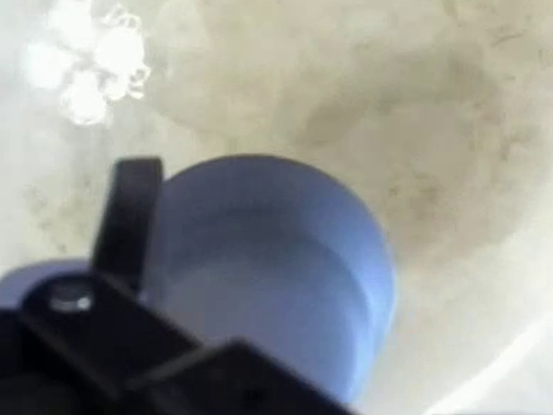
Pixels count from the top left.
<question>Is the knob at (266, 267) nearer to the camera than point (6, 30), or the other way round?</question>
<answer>knob at (266, 267)</answer>
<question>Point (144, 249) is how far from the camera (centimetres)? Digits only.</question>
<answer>13.2</answer>
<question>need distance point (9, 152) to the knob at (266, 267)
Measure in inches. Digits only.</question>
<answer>5.8</answer>
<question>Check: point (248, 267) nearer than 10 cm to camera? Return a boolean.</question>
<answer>false</answer>
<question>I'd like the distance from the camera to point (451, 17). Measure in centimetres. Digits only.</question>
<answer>31.5</answer>
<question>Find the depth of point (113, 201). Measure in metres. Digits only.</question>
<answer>0.144</answer>
